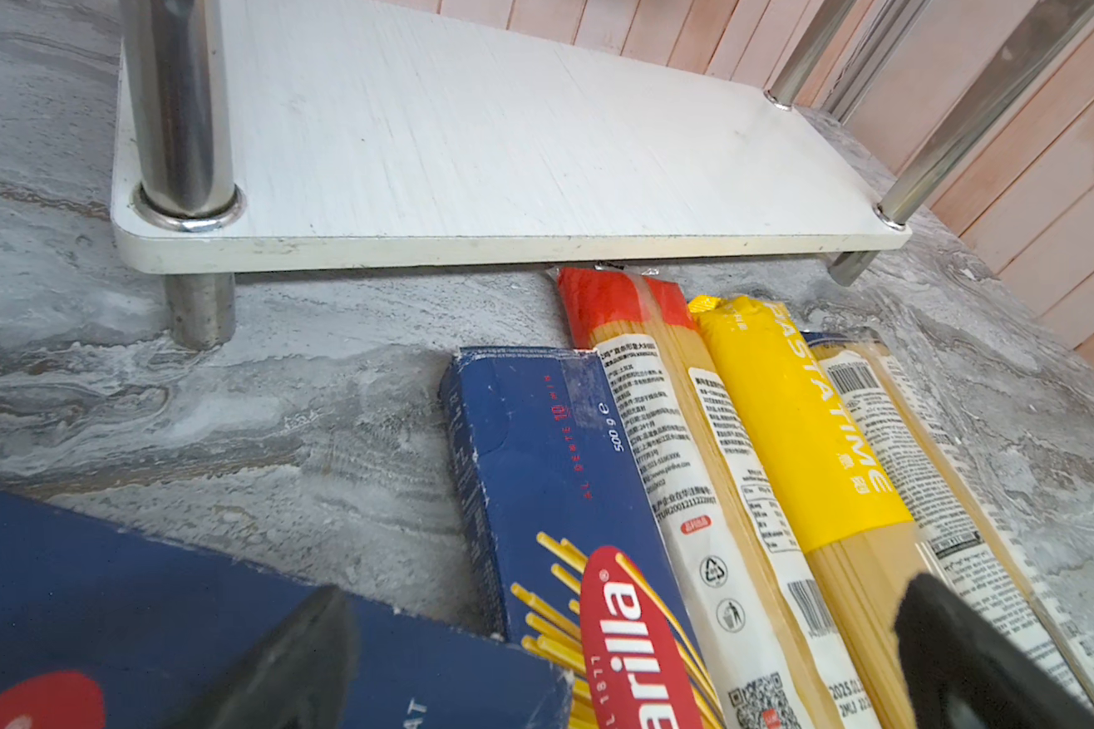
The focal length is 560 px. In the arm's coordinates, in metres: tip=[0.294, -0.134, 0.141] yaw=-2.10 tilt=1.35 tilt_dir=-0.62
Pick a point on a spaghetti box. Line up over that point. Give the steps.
Spaghetti box: at (559, 467)
Going straight down, the gripper lands at: (523, 720)
Error right in the picture ≈ 0.011 m
Error up in the picture ≈ 0.084 m
Picture right, in the arm's axes = (cos(yaw), sin(yaw)) = (cos(-2.10), sin(-2.10)) = (-0.505, -0.863)
Picture up, in the arm's axes = (-sin(yaw), cos(yaw)) = (0.863, -0.505)
Move = error right × picture right + error up × picture up = 0.011 × (-0.505, -0.863) + 0.084 × (0.863, -0.505) = (0.067, -0.052) m
Target = tip + move = (0.294, -0.134) + (0.067, -0.052) = (0.361, -0.186) m
Length of the move = √(0.067² + (-0.052)²) = 0.085 m
Lined up before the move (within 0.02 m)? 0.085 ≥ 0.02, so no
